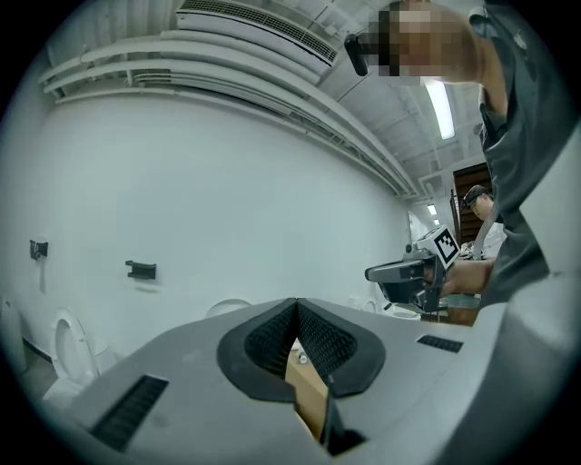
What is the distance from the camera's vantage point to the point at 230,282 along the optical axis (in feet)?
2.68

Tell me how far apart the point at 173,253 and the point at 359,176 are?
234.7 cm

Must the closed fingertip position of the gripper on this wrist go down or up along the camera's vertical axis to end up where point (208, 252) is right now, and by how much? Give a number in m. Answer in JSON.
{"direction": "down", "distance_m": 0.075}

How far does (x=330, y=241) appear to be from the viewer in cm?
132.5

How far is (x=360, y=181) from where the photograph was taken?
1880 mm

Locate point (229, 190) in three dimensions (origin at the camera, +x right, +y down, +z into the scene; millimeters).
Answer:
(-445, -294, 901)

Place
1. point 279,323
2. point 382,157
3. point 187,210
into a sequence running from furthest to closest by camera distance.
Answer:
point 382,157
point 187,210
point 279,323

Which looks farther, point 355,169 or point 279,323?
point 355,169

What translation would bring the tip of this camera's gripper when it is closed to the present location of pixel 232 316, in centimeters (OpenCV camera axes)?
(-4.3, -0.3, -4.0)

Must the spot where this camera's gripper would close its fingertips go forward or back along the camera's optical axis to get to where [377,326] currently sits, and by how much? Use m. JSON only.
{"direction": "back", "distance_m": 0.056}

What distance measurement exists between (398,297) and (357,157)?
2.03m

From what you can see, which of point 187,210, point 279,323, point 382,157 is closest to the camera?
point 279,323

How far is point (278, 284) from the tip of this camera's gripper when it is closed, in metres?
0.94

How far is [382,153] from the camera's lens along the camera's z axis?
1515 mm

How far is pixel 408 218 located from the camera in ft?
10.04

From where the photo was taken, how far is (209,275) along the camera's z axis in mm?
760

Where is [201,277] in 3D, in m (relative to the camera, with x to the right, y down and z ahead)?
(-0.562, 0.283, 0.734)

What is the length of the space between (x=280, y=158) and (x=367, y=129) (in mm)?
1043

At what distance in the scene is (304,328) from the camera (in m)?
0.09

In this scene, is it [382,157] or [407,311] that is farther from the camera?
[382,157]

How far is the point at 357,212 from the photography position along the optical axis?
5.486ft

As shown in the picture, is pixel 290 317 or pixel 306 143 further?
pixel 306 143

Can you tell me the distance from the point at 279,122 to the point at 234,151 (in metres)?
0.58

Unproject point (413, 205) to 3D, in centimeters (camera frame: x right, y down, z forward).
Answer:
(385.9, -82.7, 348.8)

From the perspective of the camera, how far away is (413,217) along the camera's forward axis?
3393 millimetres

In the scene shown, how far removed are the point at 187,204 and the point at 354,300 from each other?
4.947 feet

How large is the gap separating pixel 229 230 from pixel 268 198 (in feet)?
1.28
